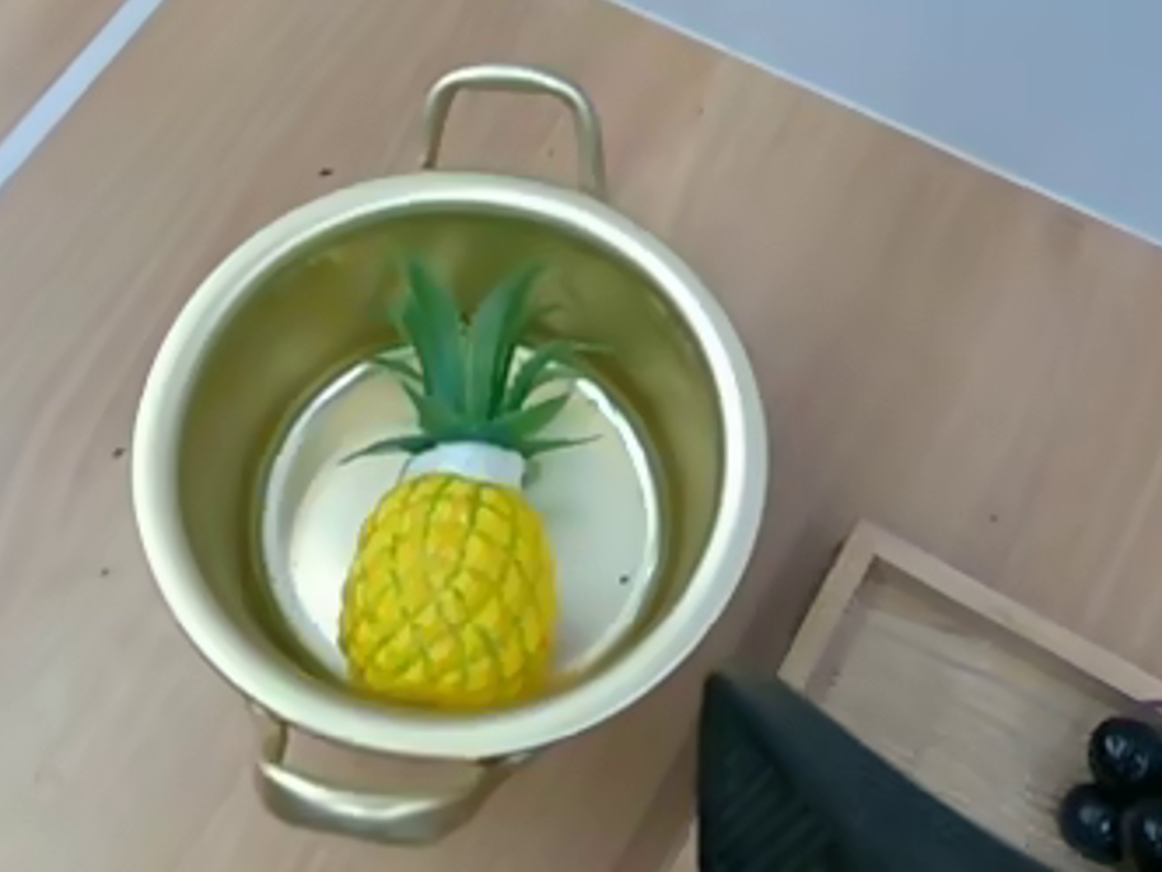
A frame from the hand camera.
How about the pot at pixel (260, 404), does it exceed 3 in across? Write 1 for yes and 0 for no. 1
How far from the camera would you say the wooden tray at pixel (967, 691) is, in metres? 0.383 m
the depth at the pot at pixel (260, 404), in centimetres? 41.1 cm
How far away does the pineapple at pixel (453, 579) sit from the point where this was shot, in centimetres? 35.3 cm
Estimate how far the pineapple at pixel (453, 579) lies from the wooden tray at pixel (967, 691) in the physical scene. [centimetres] 15.3 cm
